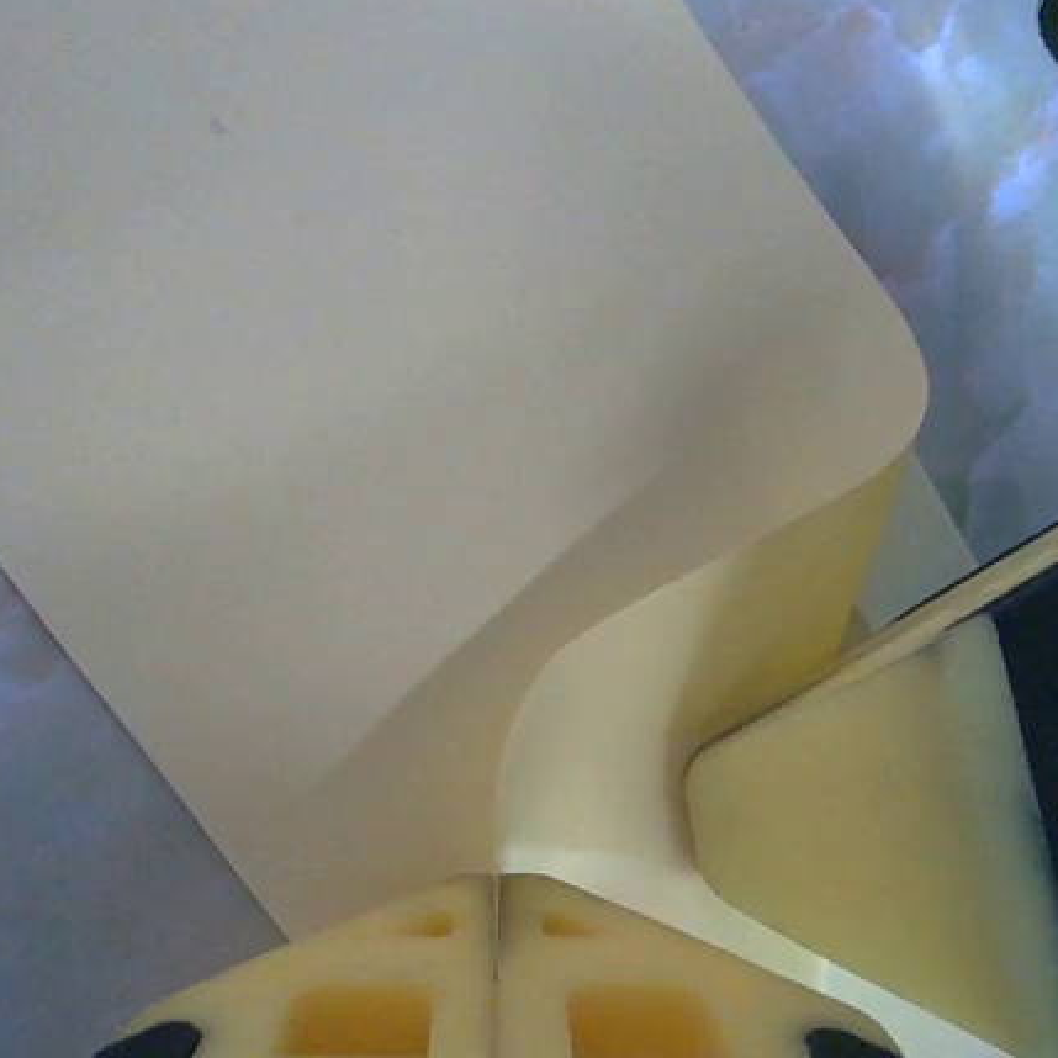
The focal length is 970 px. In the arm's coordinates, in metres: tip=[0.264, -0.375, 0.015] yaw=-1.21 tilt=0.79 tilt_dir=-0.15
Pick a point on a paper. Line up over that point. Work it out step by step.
Paper: pixel (346, 331)
Where the gripper would land: (488, 863)
Gap right in the image ≈ -0.018 m
Gap up in the image ≈ 0.053 m
Image right, in the arm's axes = (cos(yaw), sin(yaw)) = (cos(-1.21), sin(-1.21)) = (0.353, -0.936)
Image up, in the arm's axes = (-sin(yaw), cos(yaw)) = (0.936, 0.353)
Move = gap right × image right + gap up × image up = -0.018 × (0.353, -0.936) + 0.053 × (0.936, 0.353) = (0.043, 0.036) m
Goal = tip + move = (0.264, -0.375) + (0.043, 0.036) = (0.307, -0.339) m
Distance to move = √(0.043² + 0.036²) = 0.056 m
Lined up already (within 0.02 m)? 0.056 ≥ 0.02, so no
